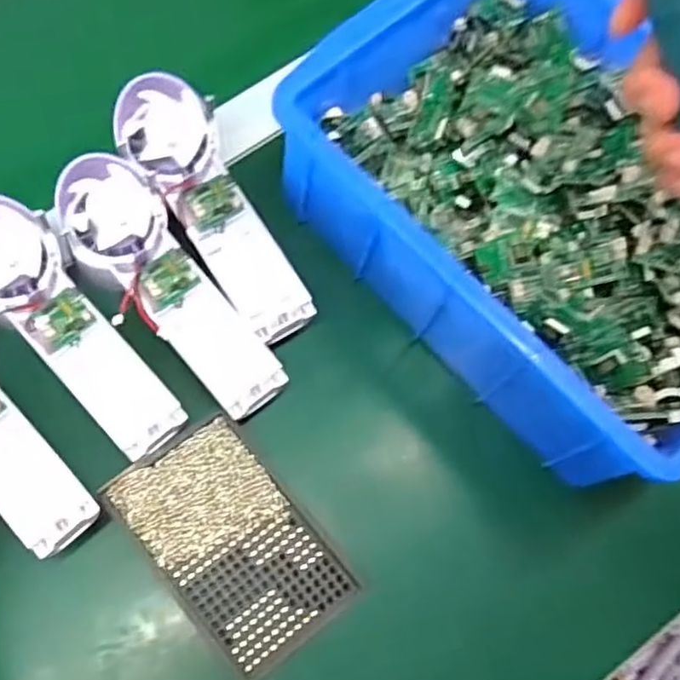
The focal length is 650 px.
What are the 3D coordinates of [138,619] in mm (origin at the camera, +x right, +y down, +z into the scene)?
(-139, 190, 399)

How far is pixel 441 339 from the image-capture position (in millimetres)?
420

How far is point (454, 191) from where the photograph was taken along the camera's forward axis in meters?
0.452

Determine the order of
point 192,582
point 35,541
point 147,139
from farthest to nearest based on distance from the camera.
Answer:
point 147,139 > point 192,582 > point 35,541

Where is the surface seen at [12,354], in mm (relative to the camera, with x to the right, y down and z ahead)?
(-191, 8, 354)

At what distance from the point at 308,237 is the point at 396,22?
0.411ft

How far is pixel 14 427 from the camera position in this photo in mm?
346

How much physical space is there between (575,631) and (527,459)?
109 mm

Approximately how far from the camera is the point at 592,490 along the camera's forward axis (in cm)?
41.6

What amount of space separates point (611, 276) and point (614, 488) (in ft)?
0.409

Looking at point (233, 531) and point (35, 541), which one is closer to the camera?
point (35, 541)

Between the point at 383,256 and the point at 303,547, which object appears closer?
the point at 303,547

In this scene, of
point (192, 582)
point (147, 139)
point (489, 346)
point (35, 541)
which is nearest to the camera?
point (35, 541)

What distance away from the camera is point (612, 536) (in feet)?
1.357

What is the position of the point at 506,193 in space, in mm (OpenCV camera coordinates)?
(92, -80, 435)

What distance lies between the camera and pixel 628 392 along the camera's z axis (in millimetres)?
380

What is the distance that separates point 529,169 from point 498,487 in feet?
0.640

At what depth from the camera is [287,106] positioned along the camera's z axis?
38.6cm

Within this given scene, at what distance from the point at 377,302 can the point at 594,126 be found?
15.7 cm

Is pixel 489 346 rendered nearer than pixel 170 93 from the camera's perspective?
Yes

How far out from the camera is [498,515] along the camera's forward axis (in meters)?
0.425

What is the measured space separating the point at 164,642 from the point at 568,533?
10.70 inches

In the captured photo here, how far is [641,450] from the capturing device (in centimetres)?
33.8
